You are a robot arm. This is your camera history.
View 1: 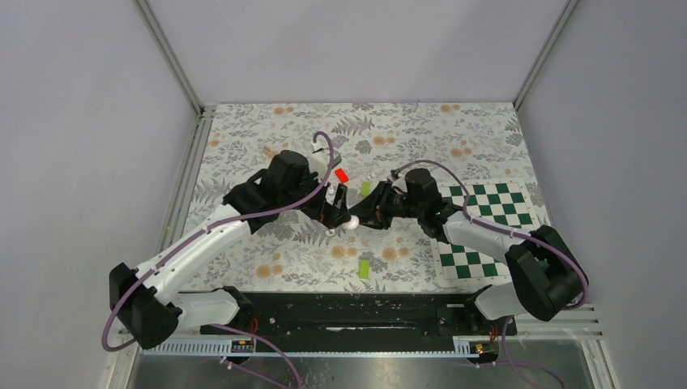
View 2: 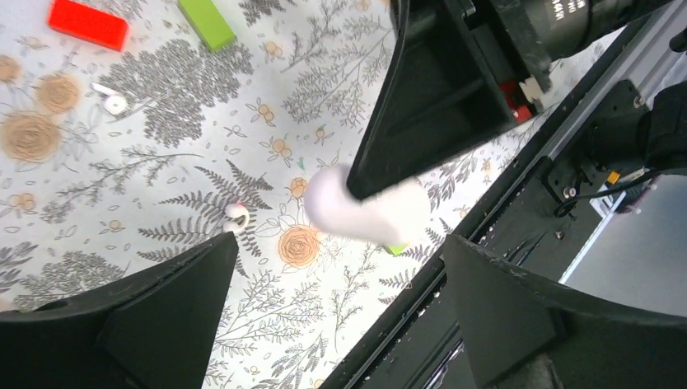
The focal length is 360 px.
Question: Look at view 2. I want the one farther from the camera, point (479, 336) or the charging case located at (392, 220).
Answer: The charging case located at (392, 220), it's more distant.

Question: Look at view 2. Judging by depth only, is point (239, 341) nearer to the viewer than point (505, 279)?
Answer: No.

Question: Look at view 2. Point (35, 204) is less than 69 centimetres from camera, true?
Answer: Yes.

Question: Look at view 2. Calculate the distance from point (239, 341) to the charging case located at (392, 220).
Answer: I get 22.8 centimetres.

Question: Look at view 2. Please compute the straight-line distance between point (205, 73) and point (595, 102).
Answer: Somewhere around 47.1 centimetres.

